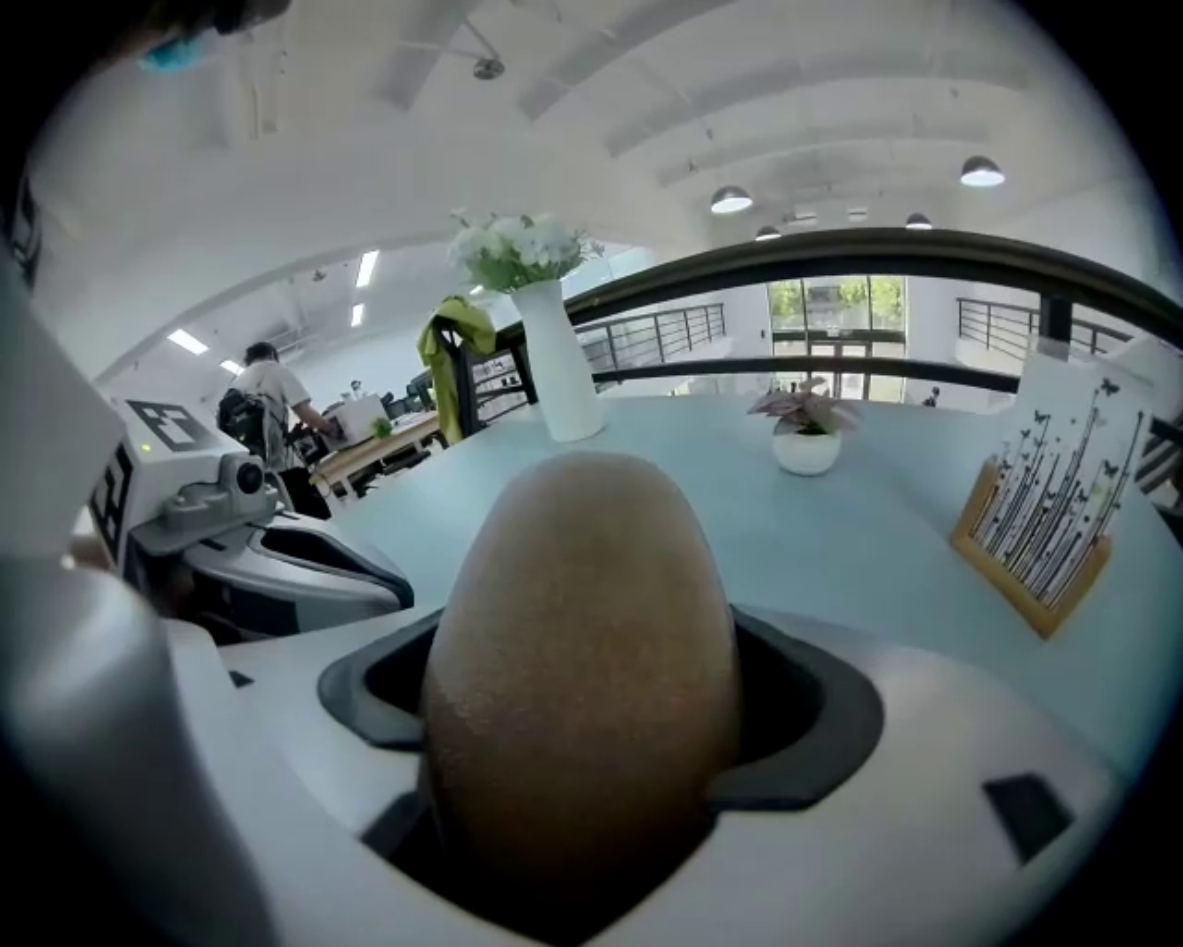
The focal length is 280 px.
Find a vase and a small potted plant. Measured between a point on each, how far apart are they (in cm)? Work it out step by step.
Vase: pixel (573, 413), depth: about 41.4 cm
Small potted plant: pixel (806, 435), depth: about 19.2 cm
Difference across the image: about 20.6 cm
Depth difference = 41.4 - 19.2 = 22.2 cm
Distance = sqrt(difference across the image^2 + depth difference^2) = sqrt(20.6^2 + 22.2^2) = 30.3 cm
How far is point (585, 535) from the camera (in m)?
0.068
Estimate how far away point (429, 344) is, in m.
0.816
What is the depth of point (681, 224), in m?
4.400
